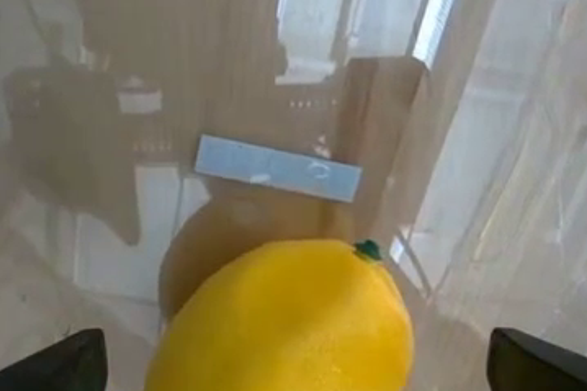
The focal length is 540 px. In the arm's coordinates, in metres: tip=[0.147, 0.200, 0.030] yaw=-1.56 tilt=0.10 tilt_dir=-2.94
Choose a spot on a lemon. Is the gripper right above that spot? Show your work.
Lemon: pixel (278, 373)
Going straight down, the gripper lands at: (298, 354)
Gap right in the image ≈ -0.005 m
Gap up in the image ≈ 0.005 m (as if seen from straight overhead; perspective puts the point's pixel below the landing spot)
Image right, in the arm's axes = (cos(yaw), sin(yaw)) = (cos(-1.56), sin(-1.56)) = (0.011, -1.000)
Image up, in the arm's axes = (-sin(yaw), cos(yaw)) = (1.000, 0.011)
Move = gap right × image right + gap up × image up = -0.005 × (0.011, -1.000) + 0.005 × (1.000, 0.011) = (0.005, 0.005) m
Goal = tip + move = (0.147, 0.200) + (0.005, 0.005) = (0.152, 0.205) m
Distance to move = √(0.005² + 0.005²) = 0.007 m
Lined up (within 0.02 m)? 0.007 < 0.02, so yes
